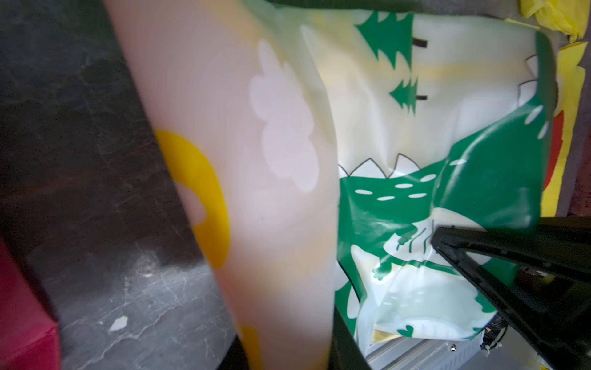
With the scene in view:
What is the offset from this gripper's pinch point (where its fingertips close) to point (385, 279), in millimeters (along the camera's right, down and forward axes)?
(64, 12, 49)

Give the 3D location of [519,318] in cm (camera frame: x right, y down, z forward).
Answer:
(12.7, 7.2, 11.6)

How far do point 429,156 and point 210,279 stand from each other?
14.2 cm

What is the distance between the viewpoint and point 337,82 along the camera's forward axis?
8.6cm

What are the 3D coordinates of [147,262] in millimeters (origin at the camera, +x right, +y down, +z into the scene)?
(-80, 41, 113)

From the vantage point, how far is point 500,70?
0.320ft

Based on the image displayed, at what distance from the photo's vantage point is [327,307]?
0.232ft

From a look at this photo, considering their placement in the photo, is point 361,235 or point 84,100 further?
point 361,235

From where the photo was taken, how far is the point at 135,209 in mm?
107

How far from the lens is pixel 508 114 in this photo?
10.2cm

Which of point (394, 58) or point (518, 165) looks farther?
point (518, 165)

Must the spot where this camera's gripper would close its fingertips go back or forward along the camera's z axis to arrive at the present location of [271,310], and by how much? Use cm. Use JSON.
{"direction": "back", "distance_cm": 3.2}

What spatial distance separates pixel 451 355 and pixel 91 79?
17.73 inches

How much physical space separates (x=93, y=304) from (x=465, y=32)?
22.2 centimetres

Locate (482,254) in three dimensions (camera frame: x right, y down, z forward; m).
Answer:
(0.112, 0.039, 0.122)

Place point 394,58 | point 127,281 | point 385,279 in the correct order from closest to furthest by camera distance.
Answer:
point 394,58, point 127,281, point 385,279

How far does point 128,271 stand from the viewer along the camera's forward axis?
11.0 cm

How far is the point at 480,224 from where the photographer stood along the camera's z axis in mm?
128

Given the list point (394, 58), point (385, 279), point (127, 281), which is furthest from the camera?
point (385, 279)

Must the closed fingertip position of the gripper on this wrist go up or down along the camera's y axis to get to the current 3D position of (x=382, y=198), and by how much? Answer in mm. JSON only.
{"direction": "up", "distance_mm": 42}

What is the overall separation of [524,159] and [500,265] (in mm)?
64

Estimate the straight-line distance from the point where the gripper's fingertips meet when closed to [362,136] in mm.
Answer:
78

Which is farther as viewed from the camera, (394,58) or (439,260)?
(439,260)

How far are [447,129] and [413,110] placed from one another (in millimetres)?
23

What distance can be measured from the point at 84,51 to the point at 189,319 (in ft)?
0.460

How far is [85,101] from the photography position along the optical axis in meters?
0.092

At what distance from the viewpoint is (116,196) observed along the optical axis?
0.336 ft
